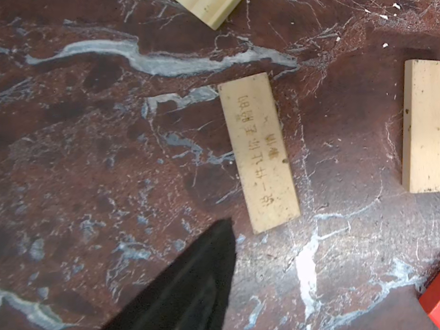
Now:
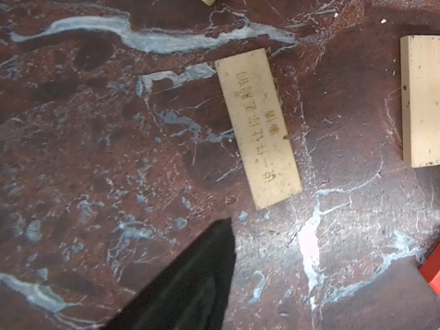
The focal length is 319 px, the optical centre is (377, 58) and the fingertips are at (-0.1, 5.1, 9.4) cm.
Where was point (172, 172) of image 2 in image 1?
[173, 193]
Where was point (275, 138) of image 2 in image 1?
[274, 162]
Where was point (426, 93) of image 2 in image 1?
[428, 118]
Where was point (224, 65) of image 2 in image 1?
[226, 88]
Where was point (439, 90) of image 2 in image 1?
out of view
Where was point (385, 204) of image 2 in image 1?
[384, 230]
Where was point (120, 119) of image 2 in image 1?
[125, 140]
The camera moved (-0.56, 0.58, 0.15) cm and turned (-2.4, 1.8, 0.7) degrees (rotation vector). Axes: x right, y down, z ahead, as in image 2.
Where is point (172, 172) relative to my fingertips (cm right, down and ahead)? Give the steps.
In image 1: (173, 193)
Lens distortion: small, but non-square pixels can throw off triangulation
Depth ≈ 16.7 cm
Right of the camera ≈ -10.7 cm
Down from the camera ≈ 5.6 cm
From the fingertips = (right, down, depth) − fingertips = (-10.7, 5.6, 16.7) − (-0.1, 5.1, 9.4) = (-10.6, 0.5, 7.3) cm
Between the fingers? no
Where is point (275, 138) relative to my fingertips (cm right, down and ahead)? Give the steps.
In image 1: (274, 162)
Lens distortion: small, but non-square pixels can throw off triangulation
Depth ≈ 17.0 cm
Right of the camera ≈ -5.4 cm
Down from the camera ≈ 4.0 cm
From the fingertips = (right, down, depth) − fingertips = (-5.4, 4.0, 17.0) − (-0.1, 5.1, 9.4) = (-5.3, -1.1, 7.6) cm
Between the fingers? no
